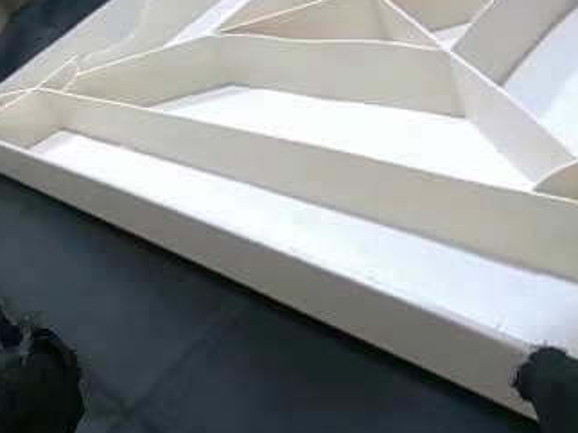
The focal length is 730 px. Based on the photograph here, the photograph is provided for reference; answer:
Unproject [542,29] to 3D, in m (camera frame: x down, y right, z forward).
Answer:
(-0.079, 0.108, 0.322)

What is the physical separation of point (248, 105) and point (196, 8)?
16.6 cm

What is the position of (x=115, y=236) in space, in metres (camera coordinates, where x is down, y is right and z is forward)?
(0.010, -0.088, 0.369)

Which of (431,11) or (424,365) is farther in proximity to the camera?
(431,11)

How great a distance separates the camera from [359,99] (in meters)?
0.348

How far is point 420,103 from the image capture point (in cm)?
31.7

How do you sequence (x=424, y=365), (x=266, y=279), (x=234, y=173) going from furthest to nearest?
(x=234, y=173), (x=266, y=279), (x=424, y=365)

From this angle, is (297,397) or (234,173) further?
(234,173)

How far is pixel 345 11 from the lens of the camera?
1.259 feet

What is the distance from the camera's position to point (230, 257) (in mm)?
290

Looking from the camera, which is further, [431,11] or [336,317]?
[431,11]

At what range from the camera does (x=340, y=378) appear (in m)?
0.242

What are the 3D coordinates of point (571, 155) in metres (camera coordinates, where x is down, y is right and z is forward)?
(-0.018, 0.086, 0.229)

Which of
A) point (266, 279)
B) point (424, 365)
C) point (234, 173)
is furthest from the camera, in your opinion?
point (234, 173)

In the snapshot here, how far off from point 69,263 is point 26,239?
54 mm

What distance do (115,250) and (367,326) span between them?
0.538ft

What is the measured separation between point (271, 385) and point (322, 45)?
177 millimetres

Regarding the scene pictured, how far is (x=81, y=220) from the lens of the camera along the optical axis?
397 mm

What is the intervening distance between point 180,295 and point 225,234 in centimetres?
4.8

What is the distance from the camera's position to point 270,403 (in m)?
0.247

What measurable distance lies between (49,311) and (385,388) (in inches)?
7.20

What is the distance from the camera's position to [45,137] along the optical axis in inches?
19.35

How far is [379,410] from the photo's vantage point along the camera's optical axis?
0.741 feet
